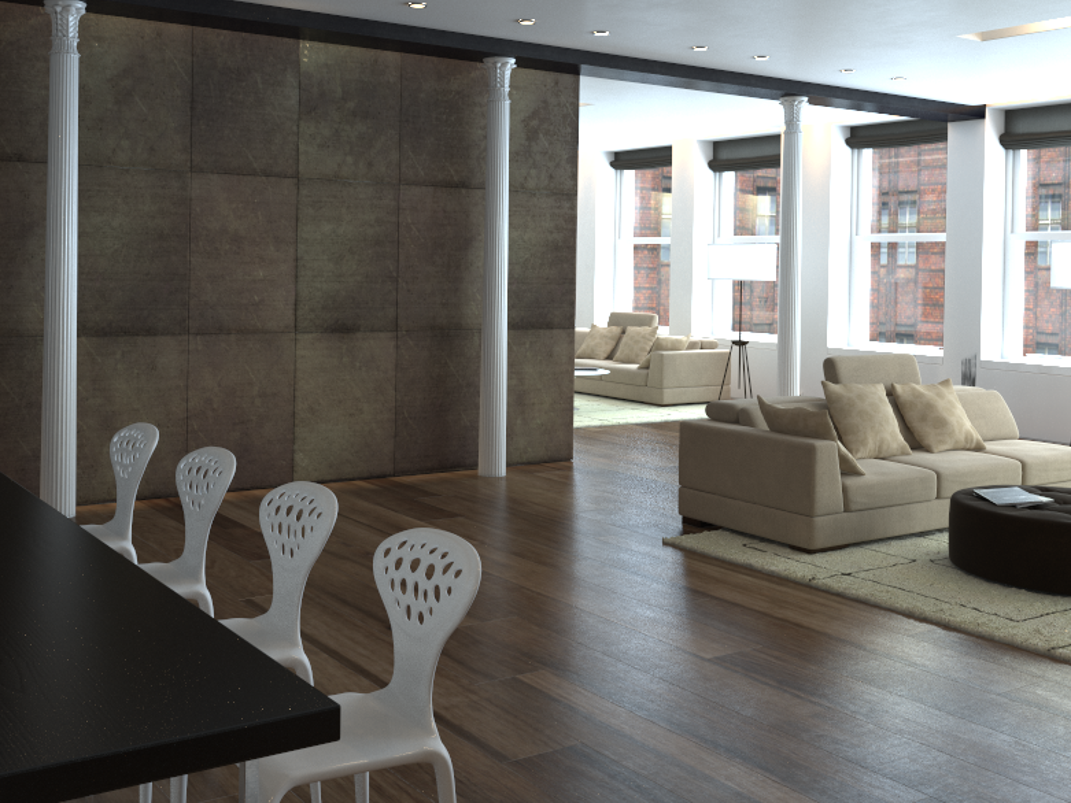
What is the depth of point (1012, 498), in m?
5.894
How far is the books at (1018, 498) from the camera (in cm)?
591.4
